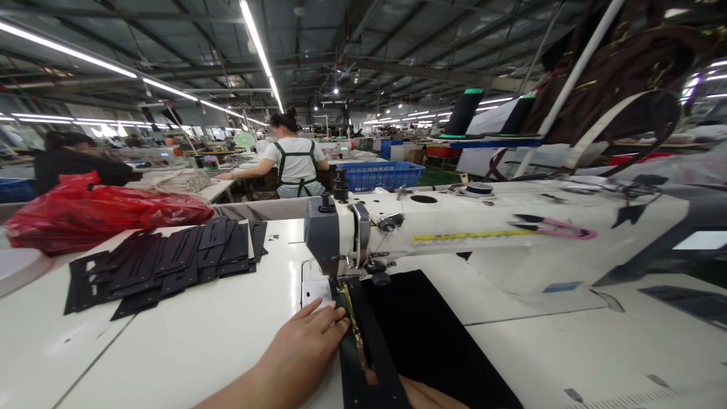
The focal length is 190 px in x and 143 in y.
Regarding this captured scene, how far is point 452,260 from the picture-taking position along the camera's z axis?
43.6 cm

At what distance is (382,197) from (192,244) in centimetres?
46.7

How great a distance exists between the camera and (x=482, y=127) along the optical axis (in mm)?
648

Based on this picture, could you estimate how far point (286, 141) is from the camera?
1.25 meters

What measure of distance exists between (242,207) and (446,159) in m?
5.41

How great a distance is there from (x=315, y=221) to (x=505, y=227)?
0.22 metres

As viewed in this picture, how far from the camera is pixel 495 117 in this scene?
2.115ft

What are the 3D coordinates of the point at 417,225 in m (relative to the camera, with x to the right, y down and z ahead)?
(0.056, 0.030, 0.219)

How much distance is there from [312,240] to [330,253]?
1.19 inches

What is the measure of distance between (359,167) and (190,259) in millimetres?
1785

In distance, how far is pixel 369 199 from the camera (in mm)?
231

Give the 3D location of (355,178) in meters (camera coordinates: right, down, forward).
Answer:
(-0.072, -0.278, 1.580)

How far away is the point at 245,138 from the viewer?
3.06 m

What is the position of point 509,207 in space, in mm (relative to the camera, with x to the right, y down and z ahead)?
(158, 5, 245)

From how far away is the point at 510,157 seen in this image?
3761mm

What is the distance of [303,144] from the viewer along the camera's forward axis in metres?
1.32

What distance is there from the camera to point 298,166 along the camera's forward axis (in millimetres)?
1351
